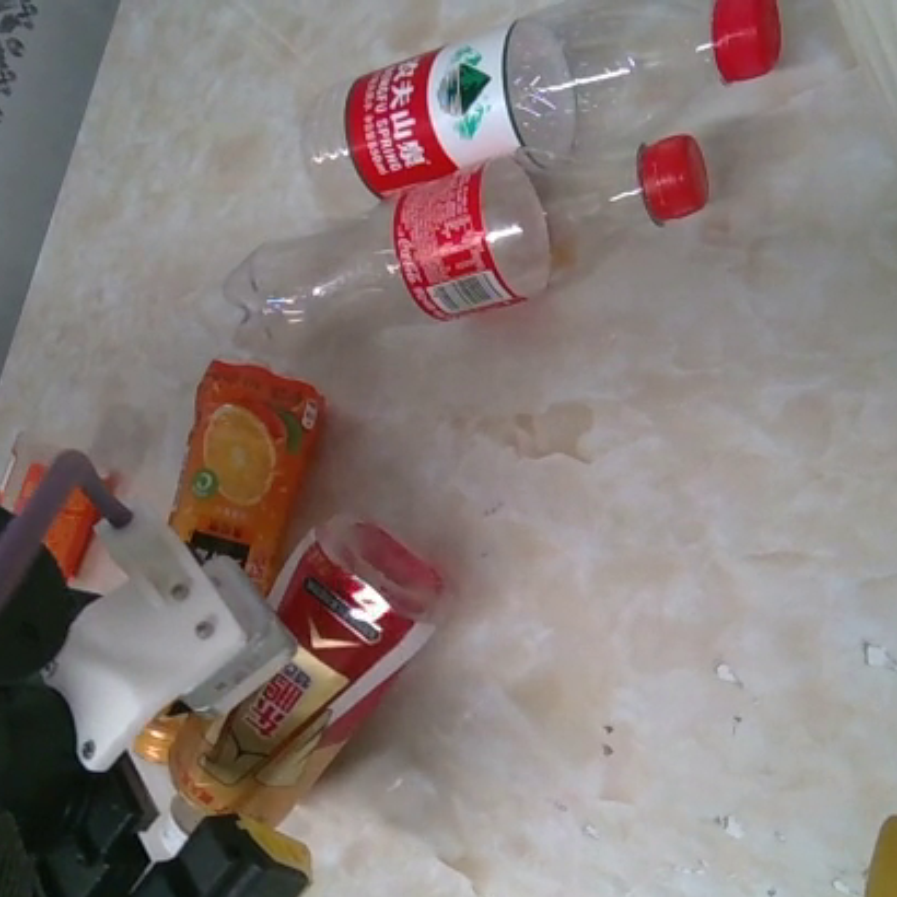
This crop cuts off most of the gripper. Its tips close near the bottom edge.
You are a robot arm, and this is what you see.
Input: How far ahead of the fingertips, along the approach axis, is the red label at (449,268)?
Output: 31.0 cm
